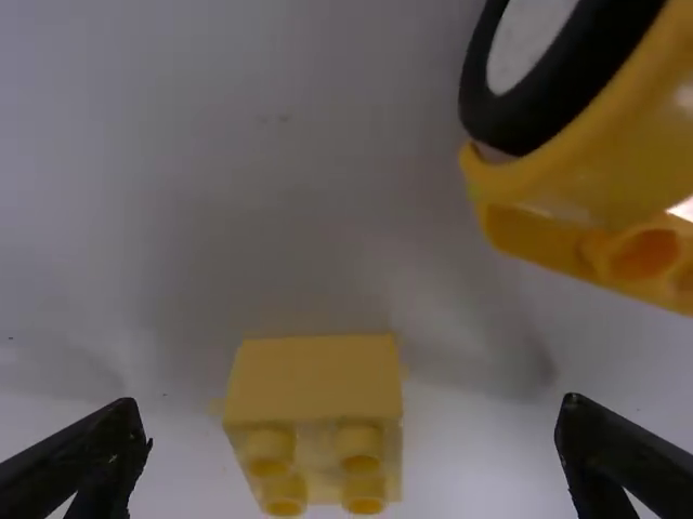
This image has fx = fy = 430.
Straight-line distance, the spot at (347, 201) to the small yellow brick located at (315, 381): 3.4 centimetres.
By my estimate, the small yellow brick located at (315, 381) is 7.9 centimetres from the camera.
Measured from the camera, the farther of the spot at (645, 396) and the spot at (449, 188) is the spot at (645, 396).
By my estimate, the spot at (435, 61) is 5.5 centimetres from the camera.
The spot at (472, 494) has a depth from the camera of 13.2 centimetres.
The vector from the spot at (217, 456) to the spot at (449, 188) has a length of 9.6 centimetres.
